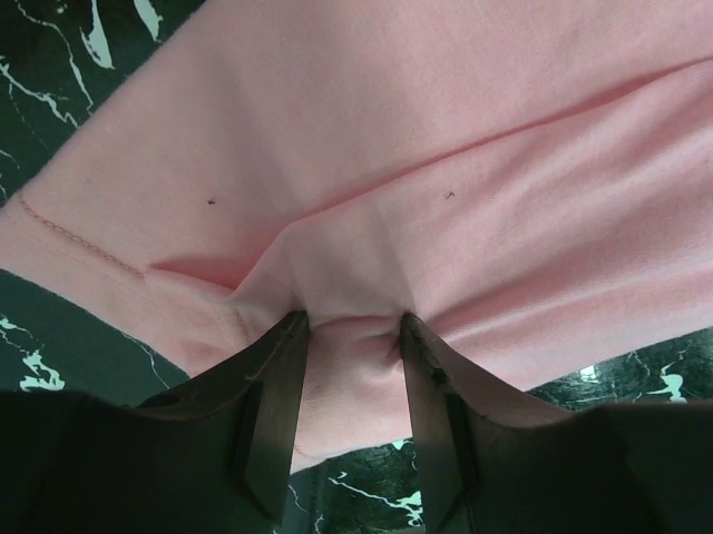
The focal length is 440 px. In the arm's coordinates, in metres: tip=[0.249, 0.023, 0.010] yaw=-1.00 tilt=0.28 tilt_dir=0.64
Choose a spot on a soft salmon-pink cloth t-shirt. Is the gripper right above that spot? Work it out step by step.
Soft salmon-pink cloth t-shirt: pixel (486, 167)
Where the gripper would land: (352, 327)
Offset right in the image: about 0.034 m
Offset up in the image: about 0.059 m
Image right, in the arm's axes = (cos(yaw), sin(yaw)) = (cos(-1.00), sin(-1.00)) = (0.540, -0.841)
Image up, in the arm's axes = (-sin(yaw), cos(yaw)) = (0.841, 0.540)
Move = offset right * image right + offset up * image up = 0.034 * (0.540, -0.841) + 0.059 * (0.841, 0.540) = (0.068, 0.003) m
New position = tip + move = (0.249, 0.023) + (0.068, 0.003) = (0.317, 0.026) m
Length of the move = sqrt(0.068^2 + 0.003^2) = 0.068 m
Lined up (within 0.02 m)? 0.068 >= 0.02, so no
